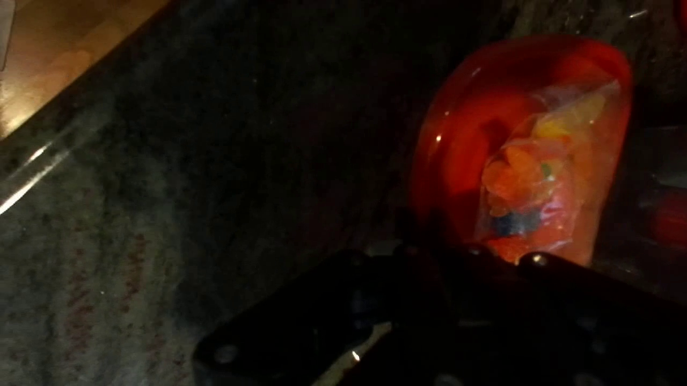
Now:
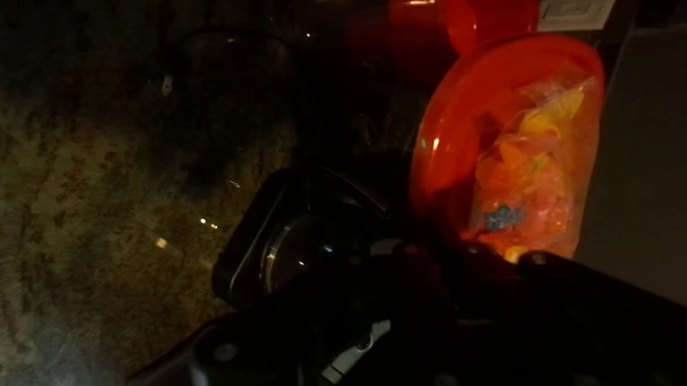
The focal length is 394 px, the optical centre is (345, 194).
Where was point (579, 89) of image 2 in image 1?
moved
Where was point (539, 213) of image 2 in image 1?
moved
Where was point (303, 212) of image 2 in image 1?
out of view
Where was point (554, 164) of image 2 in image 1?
moved
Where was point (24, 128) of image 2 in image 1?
hidden
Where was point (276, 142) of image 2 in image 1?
hidden
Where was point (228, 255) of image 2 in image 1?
out of view
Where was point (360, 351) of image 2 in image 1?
on the gripper
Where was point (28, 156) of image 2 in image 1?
hidden
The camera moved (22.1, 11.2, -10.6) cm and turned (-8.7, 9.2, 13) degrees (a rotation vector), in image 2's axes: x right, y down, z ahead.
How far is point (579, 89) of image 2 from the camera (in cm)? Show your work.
In image 1: it moved, so can't triangulate
Depth by eye ≈ 18.9 cm
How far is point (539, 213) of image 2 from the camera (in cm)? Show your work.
In image 1: it moved, so can't triangulate
Depth by eye ≈ 19.9 cm
